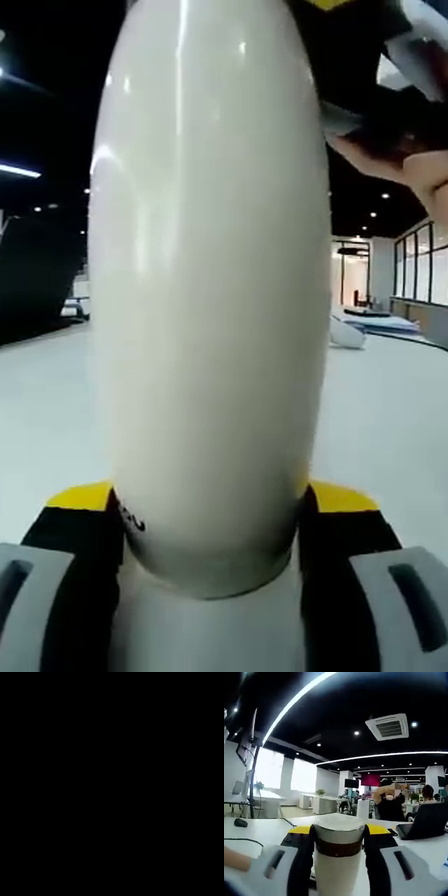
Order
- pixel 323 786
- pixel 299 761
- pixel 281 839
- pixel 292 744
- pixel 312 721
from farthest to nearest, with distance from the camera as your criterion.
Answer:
1. pixel 323 786
2. pixel 299 761
3. pixel 292 744
4. pixel 312 721
5. pixel 281 839

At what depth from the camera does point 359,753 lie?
4259 mm

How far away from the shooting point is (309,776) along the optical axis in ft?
18.583

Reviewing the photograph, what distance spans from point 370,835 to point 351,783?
4070 millimetres

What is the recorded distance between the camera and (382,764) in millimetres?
5144

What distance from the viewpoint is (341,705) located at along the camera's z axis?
5.888 feet

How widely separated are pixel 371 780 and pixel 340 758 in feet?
8.405

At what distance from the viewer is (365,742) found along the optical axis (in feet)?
10.947

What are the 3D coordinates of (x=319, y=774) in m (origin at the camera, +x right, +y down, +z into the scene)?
(-1.075, -0.602, 6.144)

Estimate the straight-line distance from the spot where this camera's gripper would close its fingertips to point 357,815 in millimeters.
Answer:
651

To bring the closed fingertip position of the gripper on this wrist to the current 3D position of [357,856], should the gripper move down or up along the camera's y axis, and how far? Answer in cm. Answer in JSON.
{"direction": "down", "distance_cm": 3.4}

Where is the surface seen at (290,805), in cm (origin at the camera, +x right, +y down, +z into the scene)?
(-227.1, 110.8, 452.0)

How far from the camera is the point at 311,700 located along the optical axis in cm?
163.0

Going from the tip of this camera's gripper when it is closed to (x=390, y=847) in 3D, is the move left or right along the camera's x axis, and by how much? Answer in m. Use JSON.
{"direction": "right", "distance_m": 0.028}

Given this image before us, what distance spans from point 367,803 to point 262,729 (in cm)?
398.0

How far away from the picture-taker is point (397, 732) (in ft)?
6.454

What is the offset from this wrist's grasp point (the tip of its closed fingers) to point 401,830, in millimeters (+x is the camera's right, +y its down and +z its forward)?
(417, 260, 364)

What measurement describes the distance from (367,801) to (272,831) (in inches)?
27.03

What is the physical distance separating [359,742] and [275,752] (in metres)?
3.958

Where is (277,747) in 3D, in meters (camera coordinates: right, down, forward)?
(-2.895, -1.747, 3.981)

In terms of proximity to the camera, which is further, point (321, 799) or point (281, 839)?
point (321, 799)

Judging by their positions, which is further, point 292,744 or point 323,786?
point 323,786

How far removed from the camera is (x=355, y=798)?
411.4 cm

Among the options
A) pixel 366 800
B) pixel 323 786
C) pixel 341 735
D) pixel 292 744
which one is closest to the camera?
pixel 366 800

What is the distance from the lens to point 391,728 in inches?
74.21

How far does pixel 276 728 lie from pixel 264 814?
2.915 m

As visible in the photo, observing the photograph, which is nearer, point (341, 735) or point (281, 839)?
point (281, 839)
